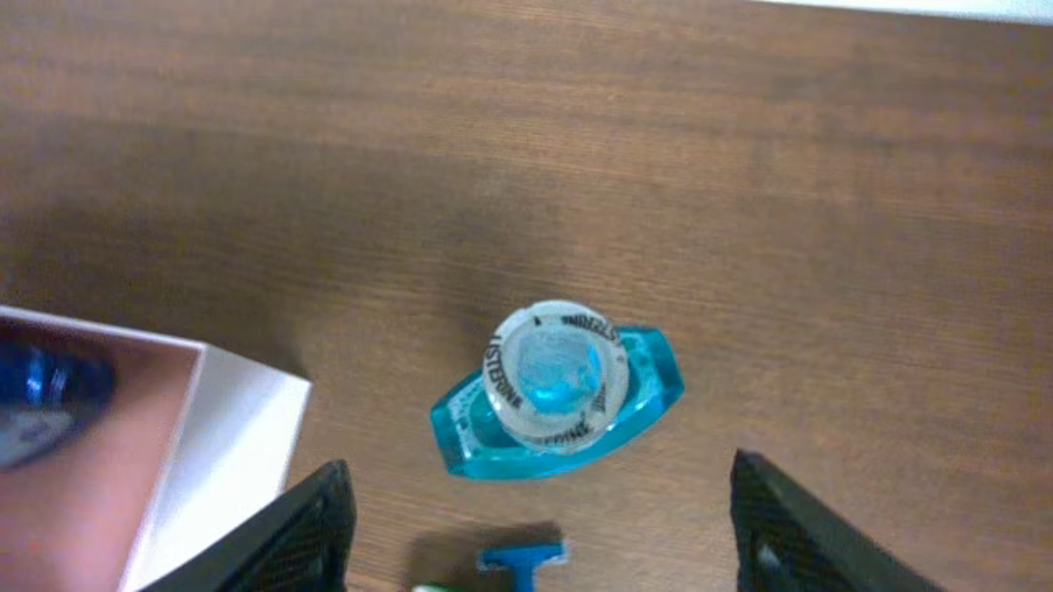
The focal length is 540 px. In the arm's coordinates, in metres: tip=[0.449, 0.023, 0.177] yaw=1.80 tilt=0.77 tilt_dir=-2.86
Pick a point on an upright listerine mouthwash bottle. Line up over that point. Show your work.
Upright listerine mouthwash bottle: pixel (558, 392)
Where the gripper would land: (532, 486)
Error right in the image ≈ 0.007 m
Error up in the image ≈ 0.020 m
Image right, in the arm's axes = (cos(yaw), sin(yaw)) = (cos(1.80), sin(1.80)) = (-0.227, 0.974)
Image up, in the arm's axes = (-sin(yaw), cos(yaw)) = (-0.974, -0.227)
Move = error right × image right + error up × image up = 0.007 × (-0.227, 0.974) + 0.020 × (-0.974, -0.227) = (-0.021, 0.002) m
New position = tip + move = (0.449, 0.023) + (-0.021, 0.002) = (0.428, 0.025) m
Length of the move = √((-0.021)² + 0.002²) = 0.021 m
Already lined up (within 0.02 m)? 0.021 ≥ 0.02, so no
